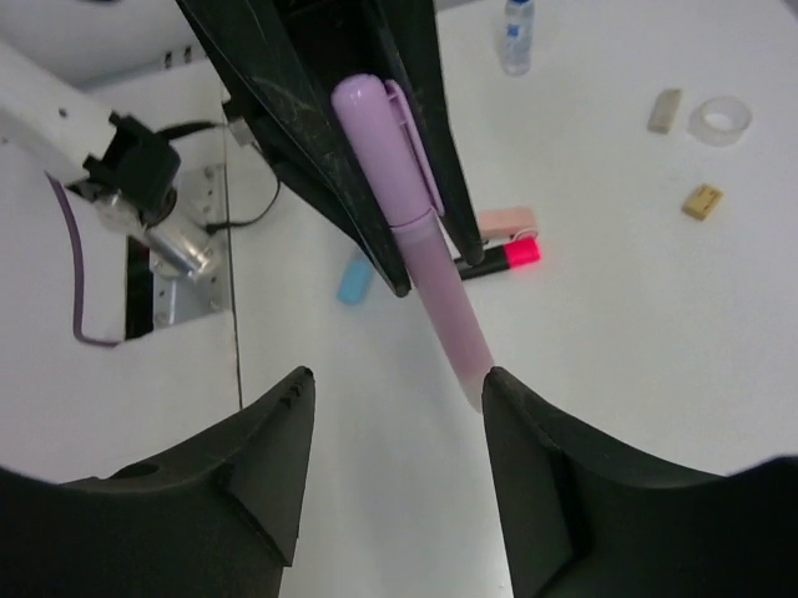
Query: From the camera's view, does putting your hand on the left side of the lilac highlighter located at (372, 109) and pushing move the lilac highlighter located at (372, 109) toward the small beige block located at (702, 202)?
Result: yes
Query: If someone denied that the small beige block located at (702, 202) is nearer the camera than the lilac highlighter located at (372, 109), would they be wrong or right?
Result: right
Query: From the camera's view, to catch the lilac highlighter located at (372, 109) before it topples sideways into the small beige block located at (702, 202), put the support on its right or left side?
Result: right
